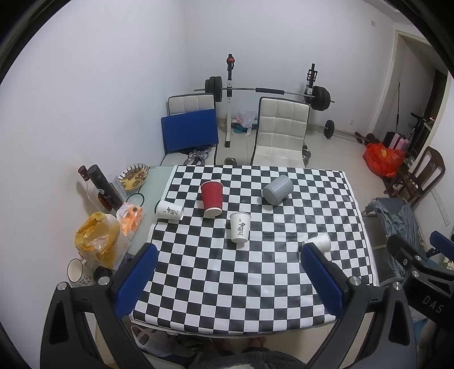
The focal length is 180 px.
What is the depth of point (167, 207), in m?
0.620
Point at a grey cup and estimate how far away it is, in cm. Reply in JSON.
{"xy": [279, 188], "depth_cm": 64.9}
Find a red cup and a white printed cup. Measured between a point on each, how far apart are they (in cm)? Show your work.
Red cup: at (212, 188), depth ≈ 65.4 cm
White printed cup: at (240, 220), depth ≈ 57.9 cm
Gap across the image ≈ 14.9 cm
Depth gap = 65.4 − 57.9 = 7.5 cm
Straight-line distance = √(gap across the image² + depth gap²) = √(14.9² + 7.5²) = 16.7 cm
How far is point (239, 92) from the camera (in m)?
2.079
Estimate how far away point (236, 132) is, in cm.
238.1
